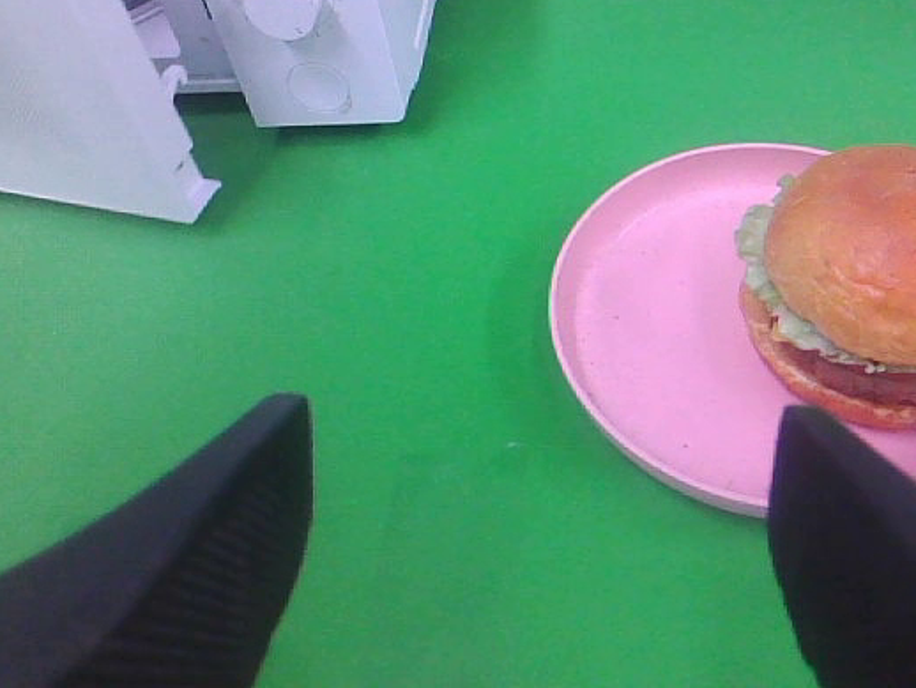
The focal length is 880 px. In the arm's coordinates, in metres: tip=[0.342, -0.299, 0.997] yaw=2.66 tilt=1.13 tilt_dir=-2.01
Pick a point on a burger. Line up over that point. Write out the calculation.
Burger: pixel (885, 283)
Going straight down, the gripper lands: below the picture
Offset right in the picture ≈ 0.120 m
Offset up in the picture ≈ 0.155 m
Picture right, in the arm's axes = (cos(yaw), sin(yaw)) = (cos(2.66), sin(2.66)) = (-0.886, 0.463)
Picture up, in the arm's axes = (-sin(yaw), cos(yaw)) = (-0.463, -0.886)
Move = offset right × picture right + offset up × picture up = 0.120 × (-0.886, 0.463) + 0.155 × (-0.463, -0.886) = (-0.178, -0.082) m
Target = tip + move = (0.342, -0.299) + (-0.178, -0.082) = (0.164, -0.381) m
Distance to move = √((-0.178)² + (-0.082)²) = 0.196 m
Lined up before the move (within 0.02 m)? 0.196 ≥ 0.02, so no
